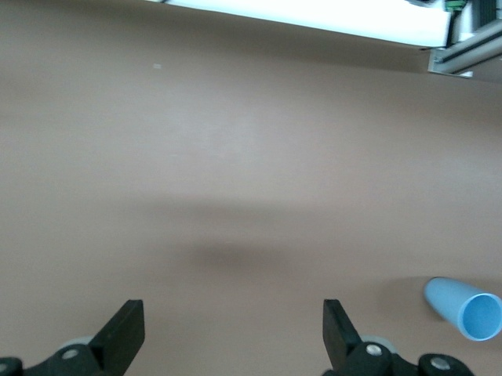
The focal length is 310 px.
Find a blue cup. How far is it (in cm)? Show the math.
Position in the image: (476, 323)
Endpoints: (455, 326), (472, 286)
Apparent span = sqrt((472 - 455)^2 + (326 - 286)^2) = 43 px
Physical span: about 7.5 cm
Distance from the camera = focal length * physical span / apparent span = 310 * 7.5 / 43 = 54.1 cm
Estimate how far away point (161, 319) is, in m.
0.540
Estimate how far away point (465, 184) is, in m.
0.568
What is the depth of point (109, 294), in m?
0.525
